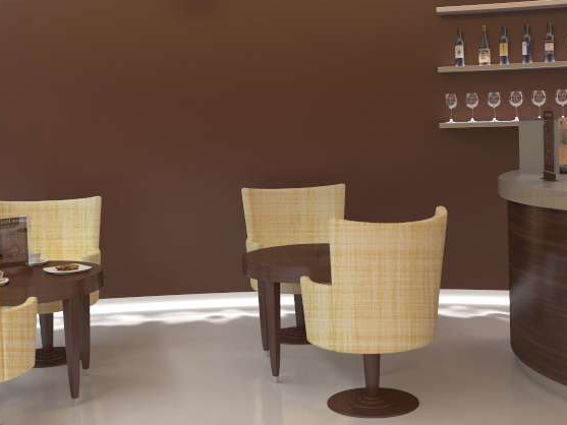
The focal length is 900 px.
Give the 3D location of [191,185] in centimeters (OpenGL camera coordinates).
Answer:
(-73, 22, -719)

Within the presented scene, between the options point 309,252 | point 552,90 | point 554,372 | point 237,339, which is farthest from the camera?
point 552,90

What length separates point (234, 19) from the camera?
7.06 metres

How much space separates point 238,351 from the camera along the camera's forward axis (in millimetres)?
5895

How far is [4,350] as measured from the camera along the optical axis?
4138 mm

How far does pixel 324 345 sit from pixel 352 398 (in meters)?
0.45

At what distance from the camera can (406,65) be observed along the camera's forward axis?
7.00 metres

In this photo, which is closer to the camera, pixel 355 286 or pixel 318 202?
pixel 355 286

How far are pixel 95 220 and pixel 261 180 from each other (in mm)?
1648

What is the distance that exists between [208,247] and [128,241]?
630 mm

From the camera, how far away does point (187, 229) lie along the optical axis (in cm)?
723

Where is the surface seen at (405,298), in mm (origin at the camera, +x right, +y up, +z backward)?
(590, -413, -4390)

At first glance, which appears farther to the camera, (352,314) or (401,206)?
(401,206)

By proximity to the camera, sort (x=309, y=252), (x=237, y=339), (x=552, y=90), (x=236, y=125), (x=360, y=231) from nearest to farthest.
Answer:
(x=360, y=231) < (x=309, y=252) < (x=237, y=339) < (x=552, y=90) < (x=236, y=125)

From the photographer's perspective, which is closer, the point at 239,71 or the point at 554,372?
the point at 554,372

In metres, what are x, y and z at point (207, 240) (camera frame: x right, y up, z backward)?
(-0.61, -0.22, -7.25)

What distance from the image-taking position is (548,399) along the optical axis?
4747mm

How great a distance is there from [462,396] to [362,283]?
984 millimetres

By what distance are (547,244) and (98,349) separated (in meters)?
3.03

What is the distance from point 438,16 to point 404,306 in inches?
128

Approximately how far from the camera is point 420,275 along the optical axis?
14.5 ft

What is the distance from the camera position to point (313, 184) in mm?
7196

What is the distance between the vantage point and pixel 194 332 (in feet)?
21.1
